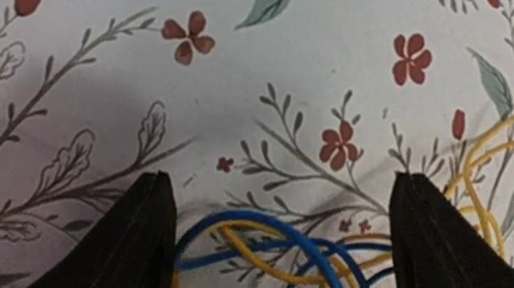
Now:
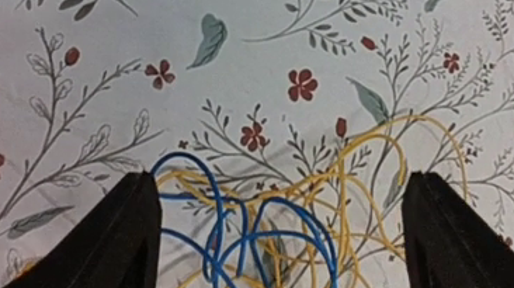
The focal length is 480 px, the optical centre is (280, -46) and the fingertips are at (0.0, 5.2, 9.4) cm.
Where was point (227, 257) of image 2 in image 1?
out of view
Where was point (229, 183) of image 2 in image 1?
[299, 224]
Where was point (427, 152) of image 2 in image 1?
out of view
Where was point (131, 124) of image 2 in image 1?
[133, 129]
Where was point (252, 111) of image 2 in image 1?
[339, 104]
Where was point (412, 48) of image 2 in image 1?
out of view
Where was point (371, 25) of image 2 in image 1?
out of view
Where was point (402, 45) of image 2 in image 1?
out of view
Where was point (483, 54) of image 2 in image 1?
out of view
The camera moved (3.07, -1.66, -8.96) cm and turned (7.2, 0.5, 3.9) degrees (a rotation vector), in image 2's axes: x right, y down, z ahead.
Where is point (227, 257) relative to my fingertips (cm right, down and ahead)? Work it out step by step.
In image 1: out of view, so can't triangulate
Depth by eye ≈ 17.3 cm
Right of the camera ≈ -2.2 cm
Down from the camera ≈ 12.7 cm
From the fingertips = (right, down, depth) - fingertips = (-2.2, 12.7, 17.3) - (0.0, 5.2, 9.4) = (-2.2, 7.5, 7.9) cm
Would the fingertips close on that exact spot? no
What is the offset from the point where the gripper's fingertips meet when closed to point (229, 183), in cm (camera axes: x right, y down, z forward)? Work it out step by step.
In image 1: (299, 224)
Lens distortion: noticeable, but triangulation still works here
With the camera's turn undone = (299, 224) rotated by (-7.2, -0.5, -3.9) degrees = (318, 308)
Shift in y = 308 - 183 = 125 px
Pixels from centre = 308 - (-46) = 354 px
Depth = (focal length × move down - pixels from centre × move ahead) / shift = (480 × (-1.66) - 354 × (-8.96)) / 125 = (-796.8 - (-3171.84)) / 125 = 2375.04 / 125 = 19.0 cm
Right of the camera ≈ -2.2 cm
Down from the camera ≈ 9.9 cm
From the fingertips = (right, down, depth) - fingertips = (-2.2, 9.9, 19.0) - (0.0, 5.2, 9.4) = (-2.2, 4.7, 9.6) cm
Would the fingertips close on that exact spot? no
